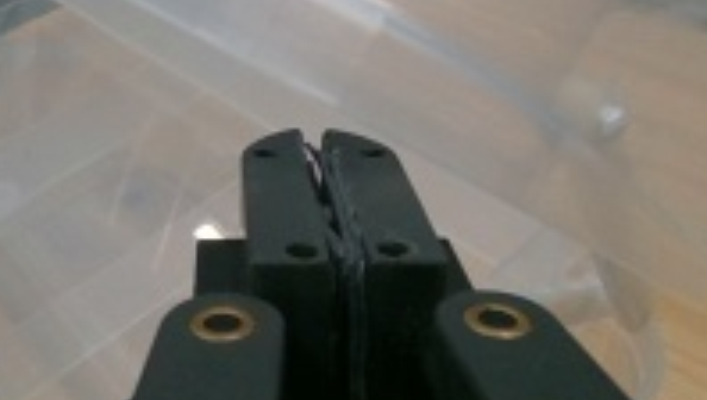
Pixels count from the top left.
Seen from the camera, which is farther off, pixel 683,398 or pixel 255,173?
Pixel 683,398
How far into the scene is pixel 512,330, counting from the camera?
Around 7.2 cm
Estimate the distance from the camera to pixel 376,241.
Around 8.2 cm
I want to know how far pixel 255,173 is from pixel 312,212.
Around 1.4 cm
What depth does the camera see pixel 533,355 at?
Around 6.8 cm
does pixel 373,323 exceed 10 cm in distance from the camera
Reply YES or NO.
NO
Tell me how far it is between pixel 533,355 and pixel 373,323.
Around 1.7 cm
How much distance separates the camera from pixel 312,212?
Around 8.9 cm
